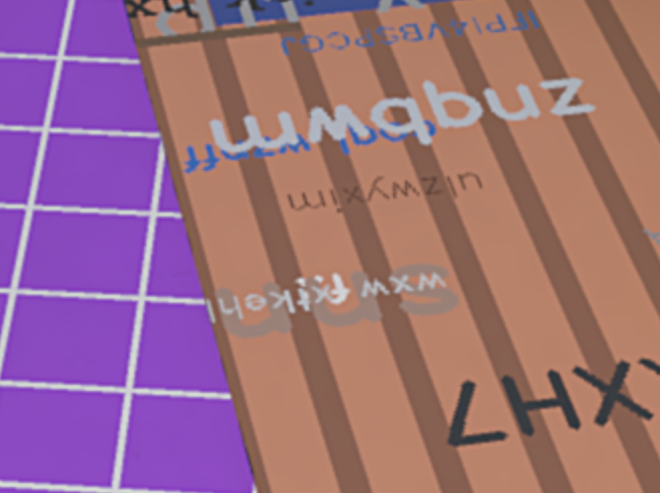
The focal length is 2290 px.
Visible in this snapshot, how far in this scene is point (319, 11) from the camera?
0.491 metres

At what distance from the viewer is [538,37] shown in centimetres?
48.7

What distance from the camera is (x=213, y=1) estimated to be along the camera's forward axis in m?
0.492

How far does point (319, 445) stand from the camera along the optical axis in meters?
0.396
